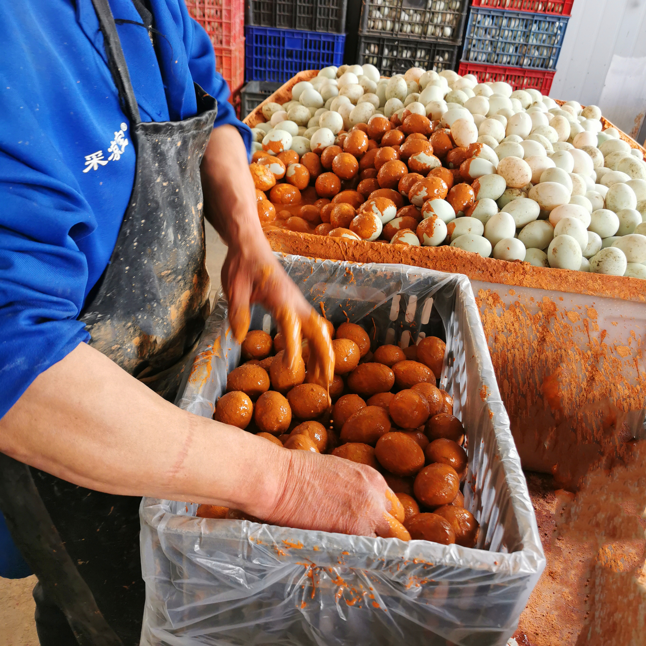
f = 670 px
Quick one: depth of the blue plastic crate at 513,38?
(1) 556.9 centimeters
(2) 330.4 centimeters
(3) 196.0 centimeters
2
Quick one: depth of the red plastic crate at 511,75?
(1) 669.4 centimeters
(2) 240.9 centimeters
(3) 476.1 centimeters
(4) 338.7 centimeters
4
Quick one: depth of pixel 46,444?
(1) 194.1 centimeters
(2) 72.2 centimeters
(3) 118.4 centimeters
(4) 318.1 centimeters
3
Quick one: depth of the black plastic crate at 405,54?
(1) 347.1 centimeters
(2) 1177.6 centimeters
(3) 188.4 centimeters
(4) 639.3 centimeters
1
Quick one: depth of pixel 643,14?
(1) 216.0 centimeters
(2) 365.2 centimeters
2
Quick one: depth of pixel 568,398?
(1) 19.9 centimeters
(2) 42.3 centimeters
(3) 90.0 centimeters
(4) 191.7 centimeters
4
